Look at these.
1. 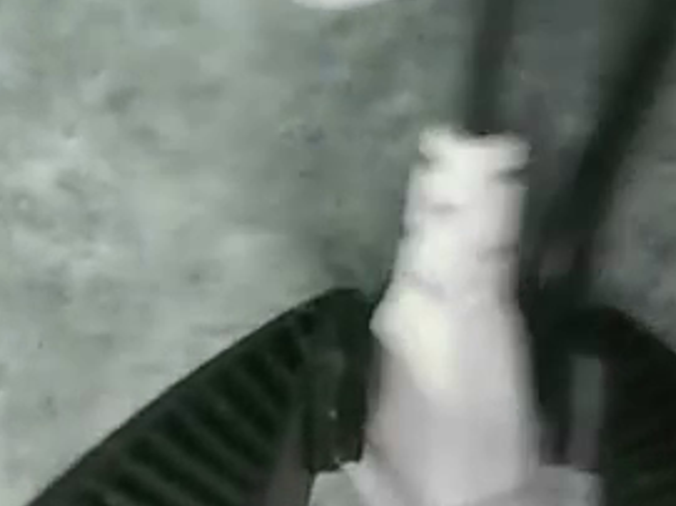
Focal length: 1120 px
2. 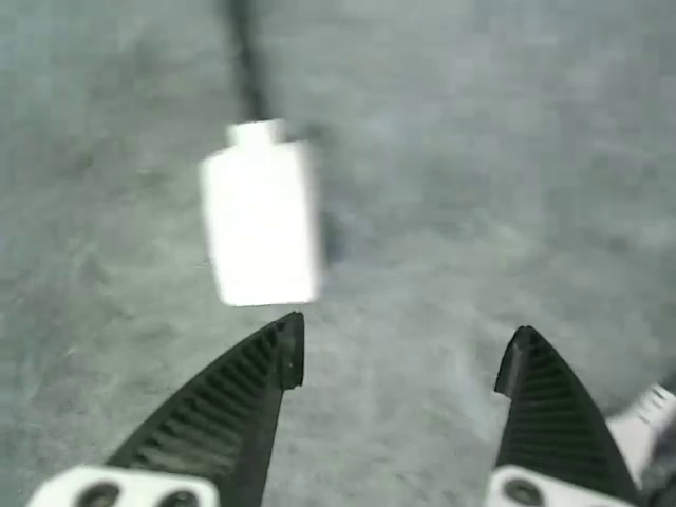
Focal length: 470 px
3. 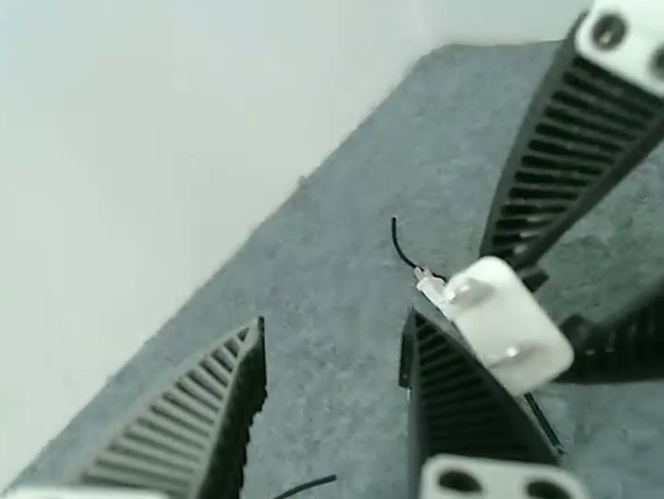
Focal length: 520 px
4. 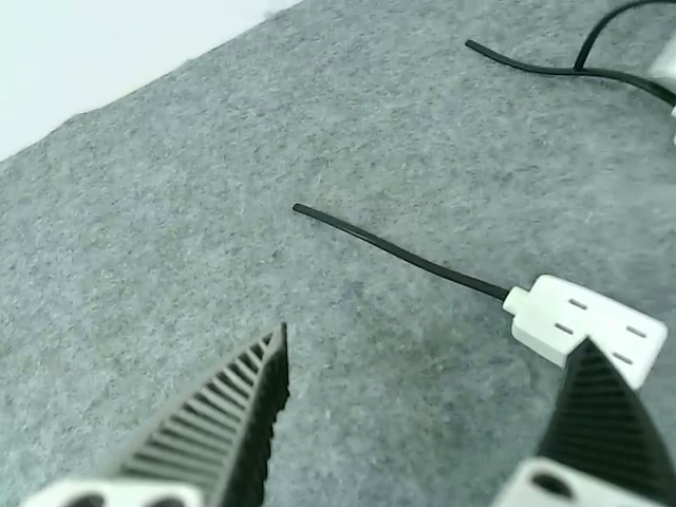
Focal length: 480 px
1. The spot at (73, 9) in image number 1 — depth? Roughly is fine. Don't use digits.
eleven centimetres
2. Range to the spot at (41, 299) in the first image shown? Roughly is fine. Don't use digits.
twelve centimetres
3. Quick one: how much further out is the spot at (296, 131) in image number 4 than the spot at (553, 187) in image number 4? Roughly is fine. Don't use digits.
seven centimetres
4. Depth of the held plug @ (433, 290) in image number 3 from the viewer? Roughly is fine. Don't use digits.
forty-three centimetres
